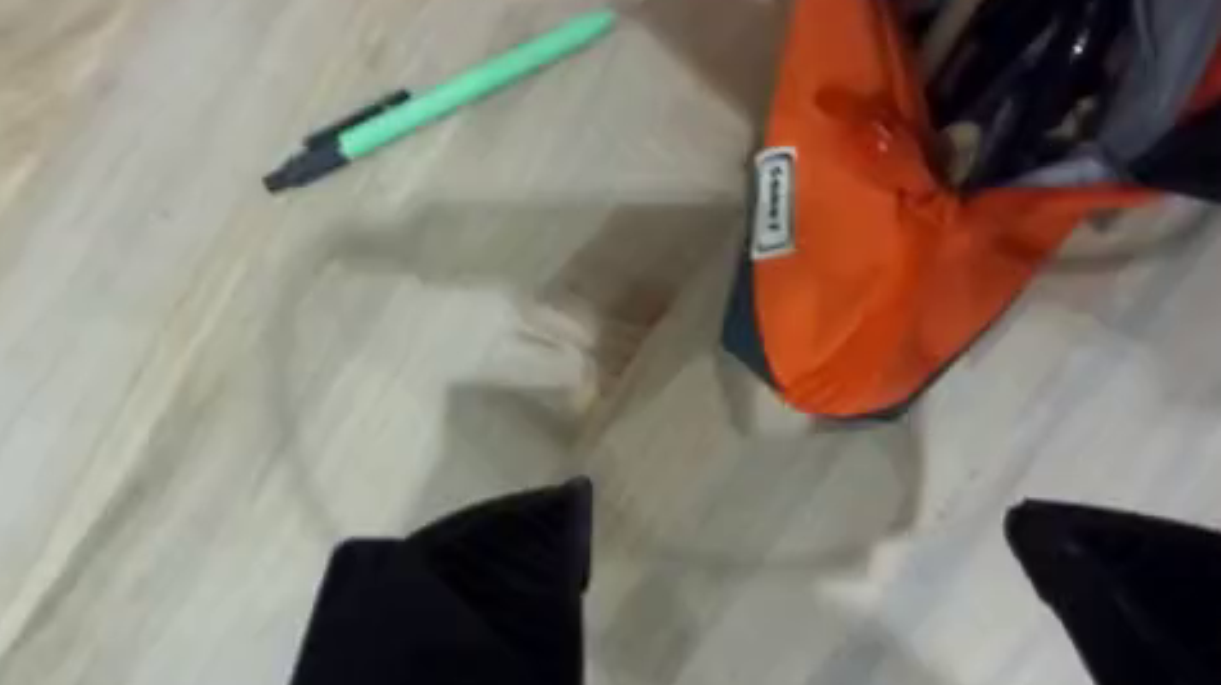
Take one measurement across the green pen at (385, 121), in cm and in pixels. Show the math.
Actual size ~ 14.5 cm
Endpoints: (264, 182), (609, 10)
Apparent size = sqrt((609 - 264)**2 + (182 - 10)**2) = 385 px
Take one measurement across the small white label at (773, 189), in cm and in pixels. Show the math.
Actual size ~ 3.6 cm
Endpoints: (773, 150), (773, 255)
Apparent size = 255 - 150 = 105 px
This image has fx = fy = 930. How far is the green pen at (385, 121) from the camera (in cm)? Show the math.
Distance from the camera = focal length * actual size / apparent size = 930 * 14.5 / 385 = 35.0 cm
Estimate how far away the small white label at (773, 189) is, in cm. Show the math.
Distance from the camera = focal length * actual size / apparent size = 930 * 3.6 / 105 = 31.9 cm
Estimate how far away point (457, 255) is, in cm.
36.4
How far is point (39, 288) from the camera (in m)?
0.364
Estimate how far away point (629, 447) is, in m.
0.374
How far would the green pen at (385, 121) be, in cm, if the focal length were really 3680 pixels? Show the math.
Distance from the camera = focal length * actual size / apparent size = 3680 * 14.5 / 385 = 138.6 cm
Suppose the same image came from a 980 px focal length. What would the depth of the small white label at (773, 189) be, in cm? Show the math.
Distance from the camera = focal length * actual size / apparent size = 980 * 3.6 / 105 = 33.6 cm
